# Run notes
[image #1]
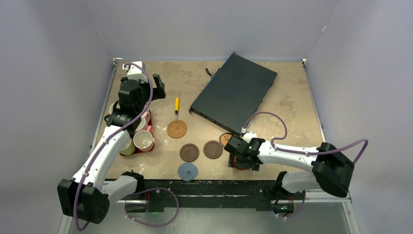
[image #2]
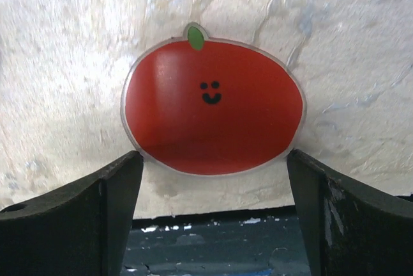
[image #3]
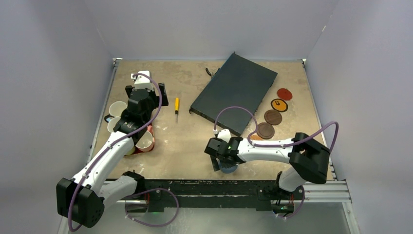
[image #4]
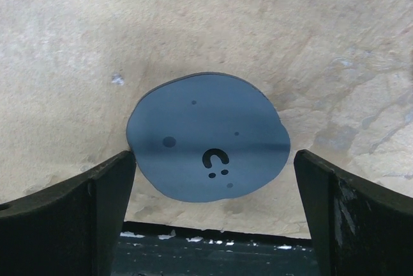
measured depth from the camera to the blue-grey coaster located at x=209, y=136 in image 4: 14.2 centimeters
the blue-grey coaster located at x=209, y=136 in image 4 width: 8.0 centimeters
